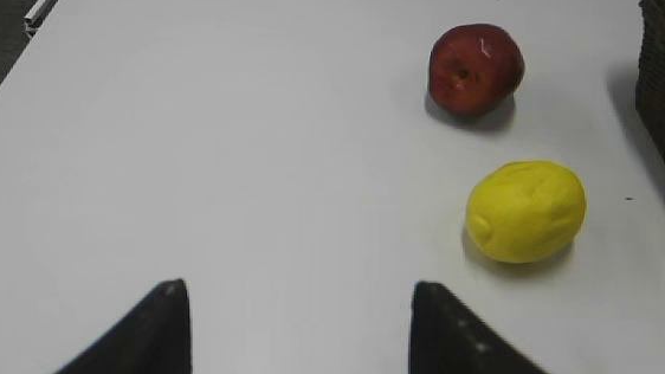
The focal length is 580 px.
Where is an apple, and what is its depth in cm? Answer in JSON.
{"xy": [476, 71], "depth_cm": 41.3}
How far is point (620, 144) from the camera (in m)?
0.43
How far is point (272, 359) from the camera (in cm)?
33.4
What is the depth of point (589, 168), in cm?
42.1
